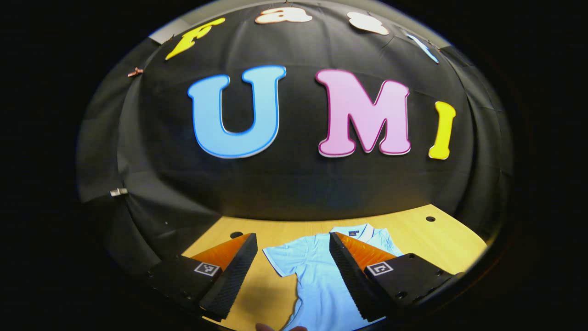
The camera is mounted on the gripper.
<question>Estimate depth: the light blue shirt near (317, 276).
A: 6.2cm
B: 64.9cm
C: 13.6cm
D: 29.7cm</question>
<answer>D</answer>
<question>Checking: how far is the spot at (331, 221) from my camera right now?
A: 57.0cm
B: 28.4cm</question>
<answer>A</answer>
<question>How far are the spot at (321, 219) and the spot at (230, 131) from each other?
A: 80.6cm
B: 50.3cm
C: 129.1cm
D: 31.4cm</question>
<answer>B</answer>
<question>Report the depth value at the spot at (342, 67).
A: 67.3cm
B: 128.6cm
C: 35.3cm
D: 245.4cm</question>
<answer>C</answer>
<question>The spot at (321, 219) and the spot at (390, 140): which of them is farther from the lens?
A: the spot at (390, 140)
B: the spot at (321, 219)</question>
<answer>B</answer>
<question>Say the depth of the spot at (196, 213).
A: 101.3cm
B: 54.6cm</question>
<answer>B</answer>
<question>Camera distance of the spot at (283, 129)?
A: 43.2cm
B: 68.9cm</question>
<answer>A</answer>
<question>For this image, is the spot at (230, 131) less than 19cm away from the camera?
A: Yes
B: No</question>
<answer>B</answer>
